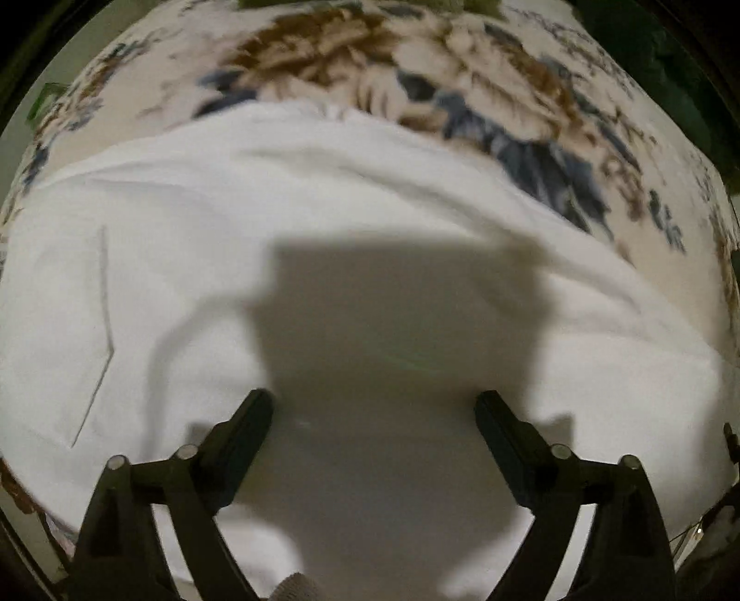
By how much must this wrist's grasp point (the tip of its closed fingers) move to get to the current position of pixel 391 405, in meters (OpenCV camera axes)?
(0.006, -0.001, -0.029)

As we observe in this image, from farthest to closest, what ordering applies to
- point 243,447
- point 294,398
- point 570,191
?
point 570,191 → point 294,398 → point 243,447

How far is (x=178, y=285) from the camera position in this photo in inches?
4.16

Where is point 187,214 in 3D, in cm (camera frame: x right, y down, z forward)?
(-9.4, -5.0, 11.3)

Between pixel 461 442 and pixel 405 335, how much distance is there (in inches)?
1.93

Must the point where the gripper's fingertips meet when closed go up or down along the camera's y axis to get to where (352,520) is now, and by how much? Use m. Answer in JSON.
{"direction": "down", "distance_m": 0.050}

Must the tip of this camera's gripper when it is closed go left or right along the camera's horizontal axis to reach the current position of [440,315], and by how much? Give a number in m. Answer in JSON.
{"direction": "right", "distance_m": 0.025}

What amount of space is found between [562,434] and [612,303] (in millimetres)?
74

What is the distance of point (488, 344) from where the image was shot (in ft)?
0.349

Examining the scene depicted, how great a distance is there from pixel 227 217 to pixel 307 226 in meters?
0.041

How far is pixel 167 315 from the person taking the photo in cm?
10.2

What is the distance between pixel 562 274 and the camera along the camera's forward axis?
112 mm

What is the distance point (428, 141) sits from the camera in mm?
121

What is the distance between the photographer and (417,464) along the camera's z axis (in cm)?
9.9

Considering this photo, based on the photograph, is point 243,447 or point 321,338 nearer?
point 243,447

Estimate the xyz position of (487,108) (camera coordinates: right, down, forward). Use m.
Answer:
(0.069, -0.126, 0.131)

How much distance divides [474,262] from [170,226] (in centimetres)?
14.7

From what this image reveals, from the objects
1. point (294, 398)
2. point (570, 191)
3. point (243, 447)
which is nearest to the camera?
point (243, 447)

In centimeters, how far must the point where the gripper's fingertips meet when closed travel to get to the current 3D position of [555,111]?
23.1

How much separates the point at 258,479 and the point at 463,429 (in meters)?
0.086

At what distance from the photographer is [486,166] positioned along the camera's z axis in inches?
4.82

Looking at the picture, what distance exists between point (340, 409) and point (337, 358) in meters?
0.019

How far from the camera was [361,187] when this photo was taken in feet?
0.366

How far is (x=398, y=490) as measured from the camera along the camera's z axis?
97 millimetres

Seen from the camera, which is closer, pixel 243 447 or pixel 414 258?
pixel 243 447

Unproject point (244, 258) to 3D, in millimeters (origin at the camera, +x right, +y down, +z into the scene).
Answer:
(-54, -23, 108)
